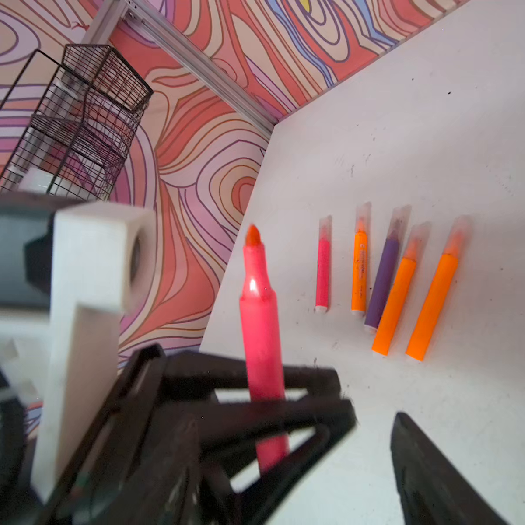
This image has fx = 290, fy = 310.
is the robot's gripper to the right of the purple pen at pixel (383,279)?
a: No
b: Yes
a
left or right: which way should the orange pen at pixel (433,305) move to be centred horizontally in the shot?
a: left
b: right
a
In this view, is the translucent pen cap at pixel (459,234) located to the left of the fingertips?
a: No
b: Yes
a
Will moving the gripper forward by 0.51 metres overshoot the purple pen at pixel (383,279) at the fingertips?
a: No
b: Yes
b
